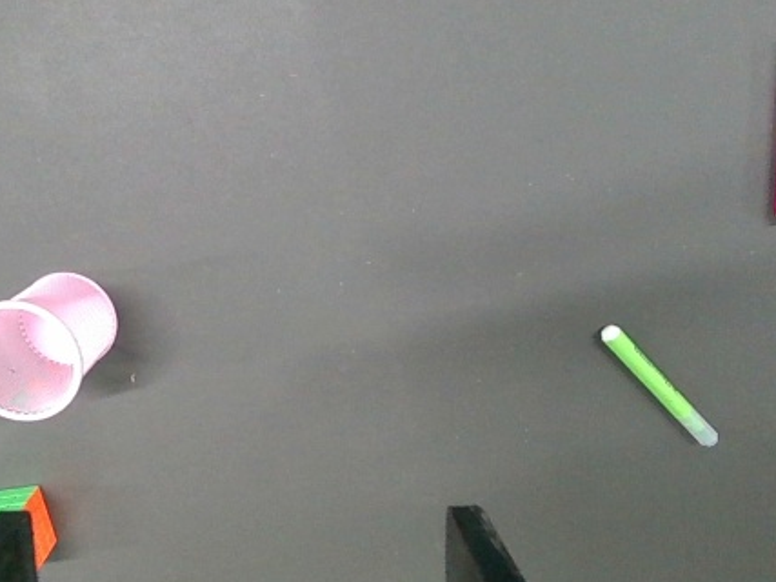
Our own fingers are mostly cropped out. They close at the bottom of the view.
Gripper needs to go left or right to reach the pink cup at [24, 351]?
Left
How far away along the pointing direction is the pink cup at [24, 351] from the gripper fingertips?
Approx. 39.8 cm
